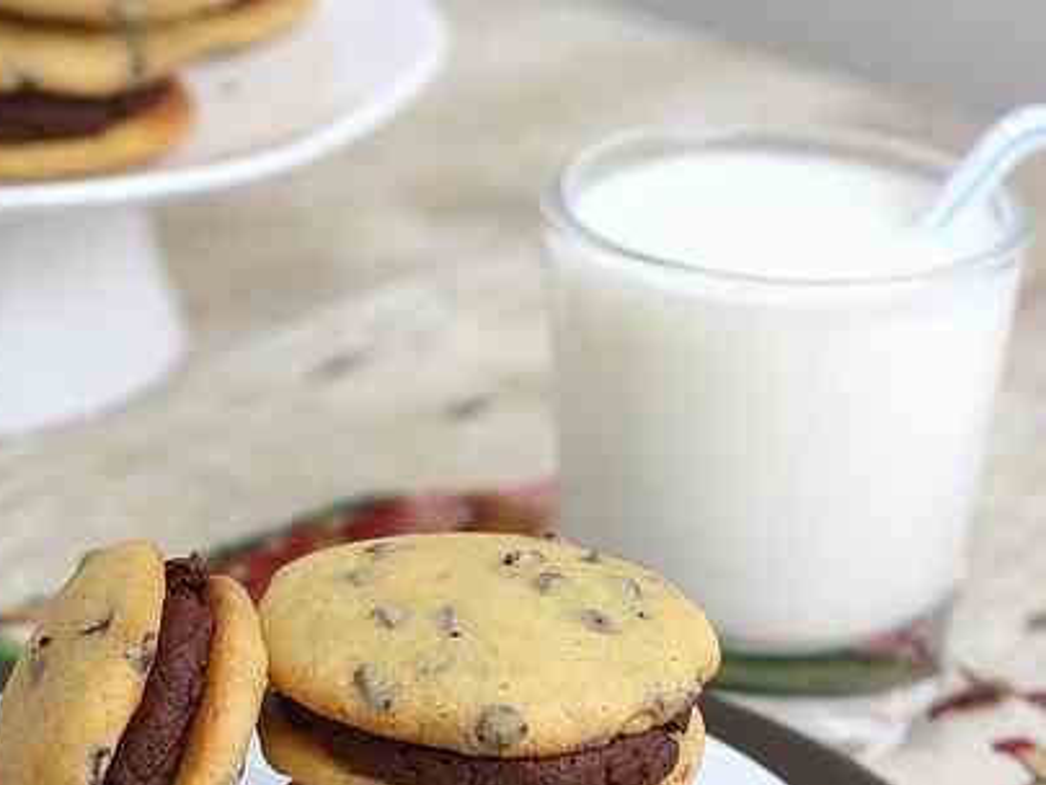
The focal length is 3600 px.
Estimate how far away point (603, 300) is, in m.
0.687
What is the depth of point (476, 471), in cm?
82.2
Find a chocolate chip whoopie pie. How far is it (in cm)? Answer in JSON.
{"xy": [484, 685], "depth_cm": 52.8}
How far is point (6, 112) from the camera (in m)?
0.781
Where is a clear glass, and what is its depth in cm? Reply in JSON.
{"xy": [783, 432], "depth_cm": 68.2}
